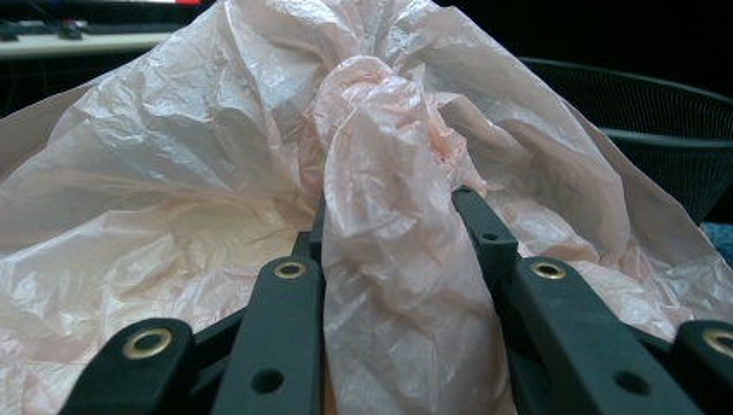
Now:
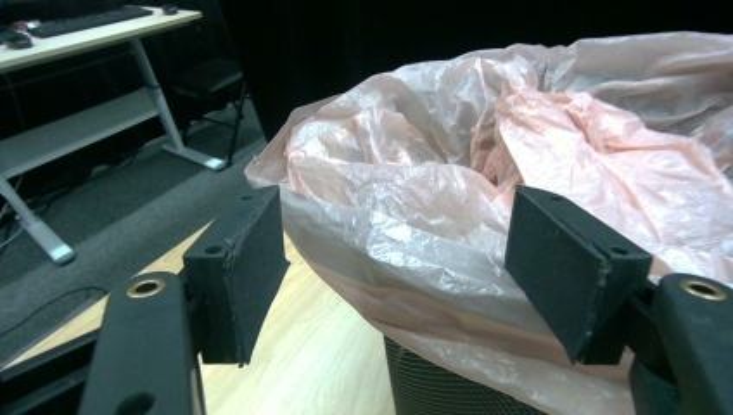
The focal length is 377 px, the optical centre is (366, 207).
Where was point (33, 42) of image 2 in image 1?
[83, 36]
